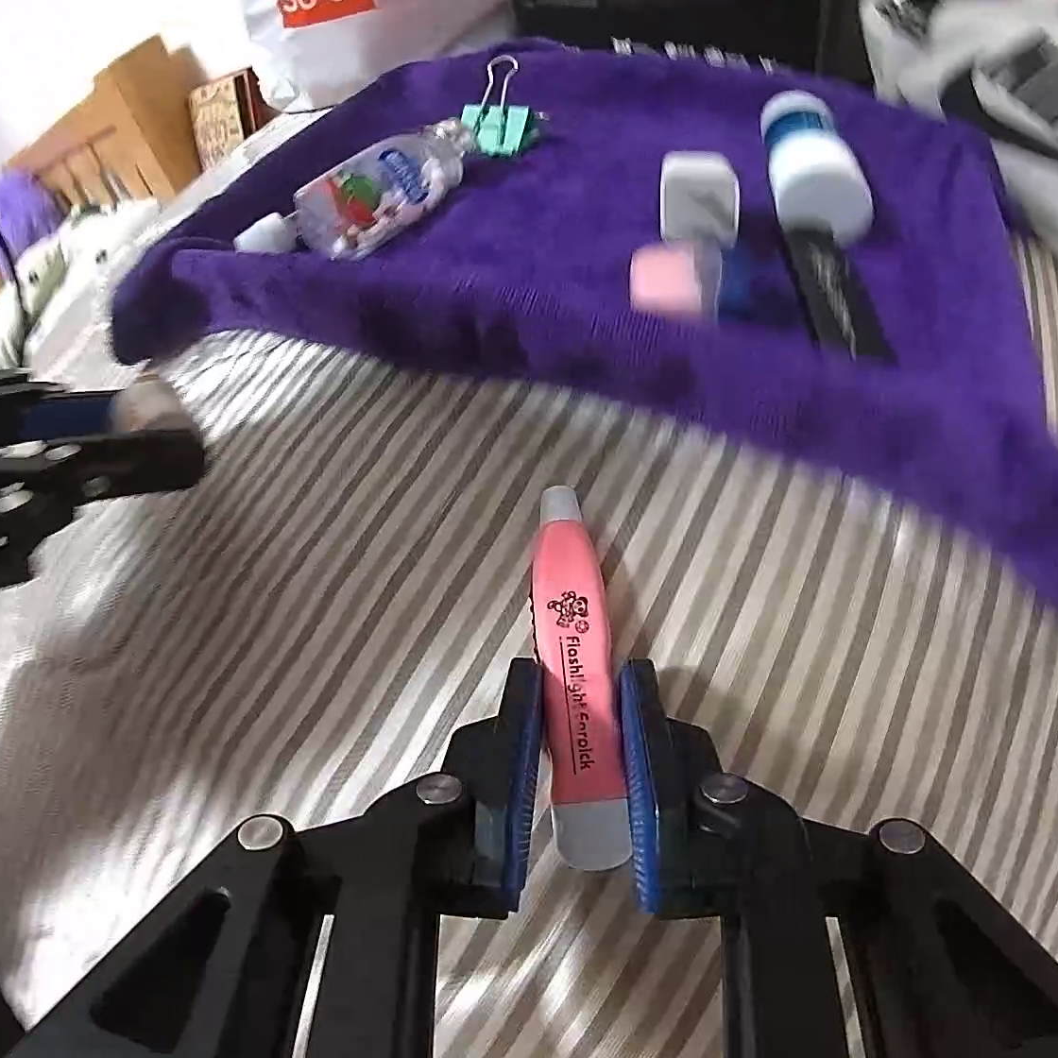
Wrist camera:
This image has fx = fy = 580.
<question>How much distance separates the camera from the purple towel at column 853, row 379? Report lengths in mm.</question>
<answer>113 millimeters.</answer>
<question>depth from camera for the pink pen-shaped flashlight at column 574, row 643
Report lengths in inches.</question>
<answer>4.8 inches.</answer>
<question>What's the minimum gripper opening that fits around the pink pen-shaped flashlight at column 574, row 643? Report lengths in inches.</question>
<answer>0.5 inches.</answer>
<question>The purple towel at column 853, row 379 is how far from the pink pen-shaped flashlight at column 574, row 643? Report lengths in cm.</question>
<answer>8.3 centimeters.</answer>
